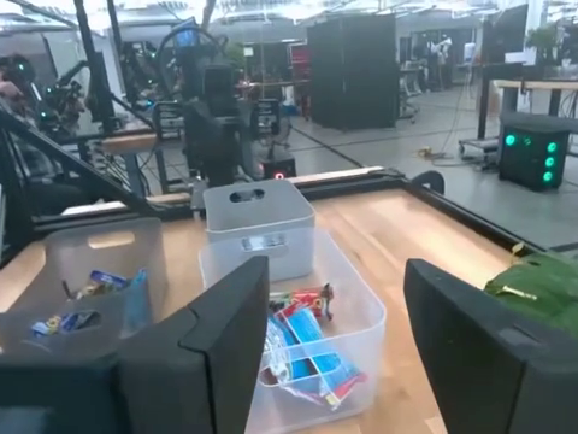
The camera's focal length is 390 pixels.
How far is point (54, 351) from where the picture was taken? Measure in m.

~0.352 meters

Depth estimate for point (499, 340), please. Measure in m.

~0.063 meters

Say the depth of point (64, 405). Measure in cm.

~3.5 centimeters

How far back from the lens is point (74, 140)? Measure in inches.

~73.8 inches

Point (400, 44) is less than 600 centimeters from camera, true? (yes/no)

yes

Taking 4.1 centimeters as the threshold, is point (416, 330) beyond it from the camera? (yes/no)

yes

